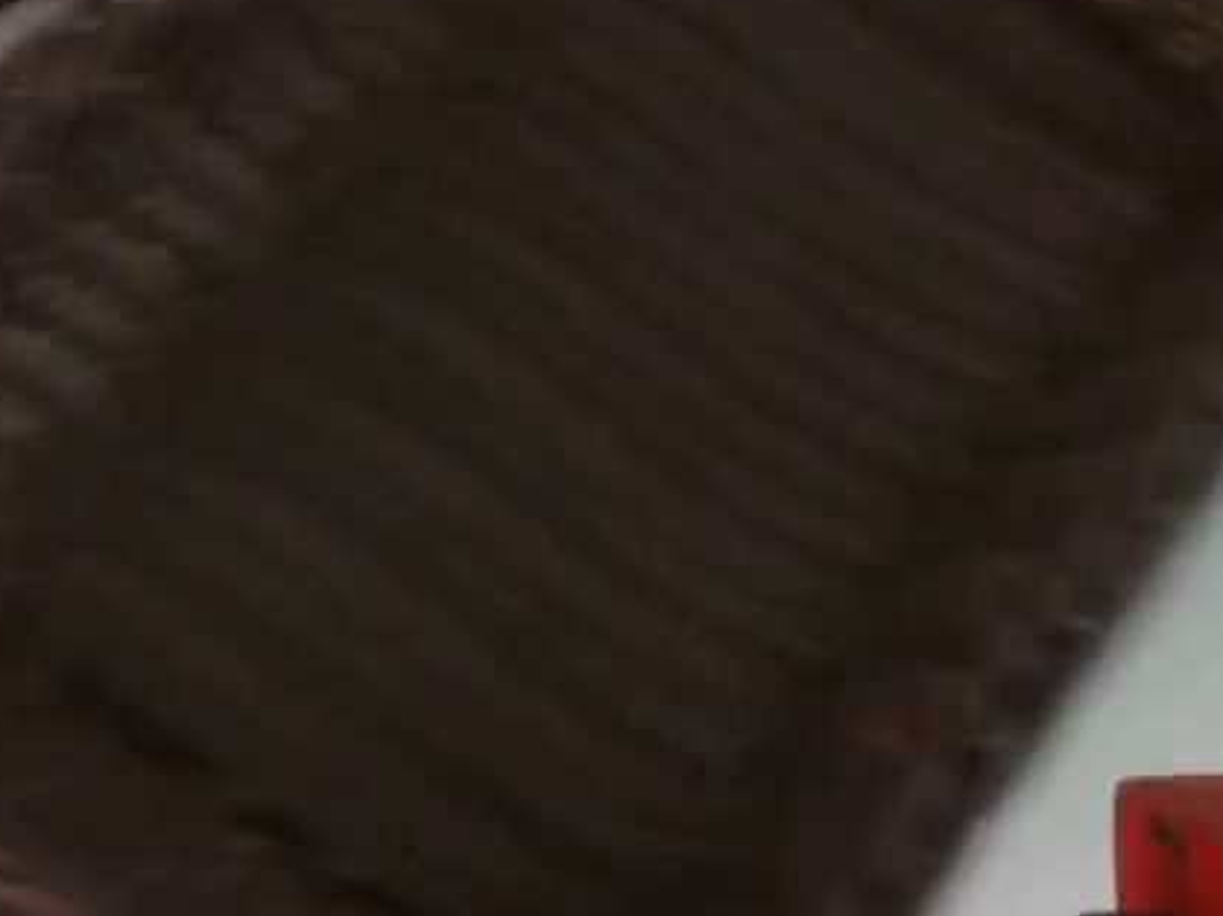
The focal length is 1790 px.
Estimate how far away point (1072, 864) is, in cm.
31.3
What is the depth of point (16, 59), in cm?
28.1
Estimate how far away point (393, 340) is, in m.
0.321
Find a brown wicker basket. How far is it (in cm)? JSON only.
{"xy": [589, 329], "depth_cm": 32.5}
